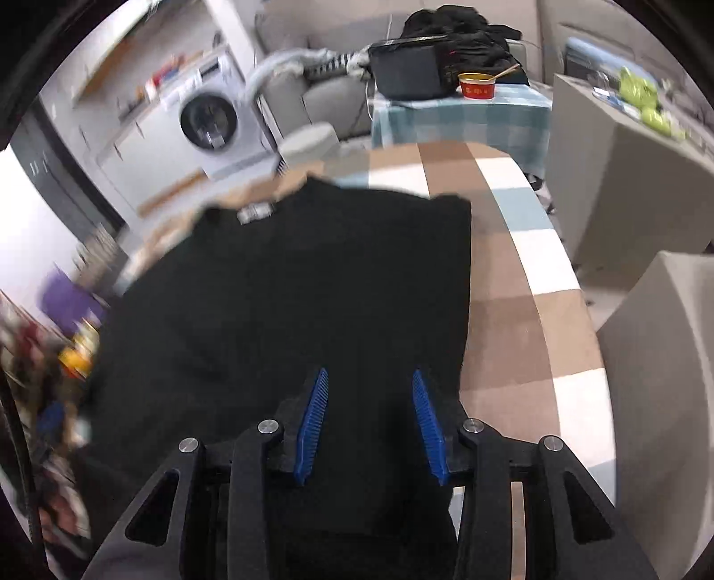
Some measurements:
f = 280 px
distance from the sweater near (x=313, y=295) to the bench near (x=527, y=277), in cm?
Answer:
17.7
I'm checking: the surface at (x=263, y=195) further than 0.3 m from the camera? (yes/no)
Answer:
Yes.
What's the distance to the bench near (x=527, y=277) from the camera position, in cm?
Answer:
19.7
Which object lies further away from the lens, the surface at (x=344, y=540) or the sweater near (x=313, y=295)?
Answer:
sweater near (x=313, y=295)
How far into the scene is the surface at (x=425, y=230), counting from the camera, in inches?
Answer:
8.8
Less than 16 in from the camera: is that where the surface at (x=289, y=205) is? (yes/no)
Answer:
Yes.
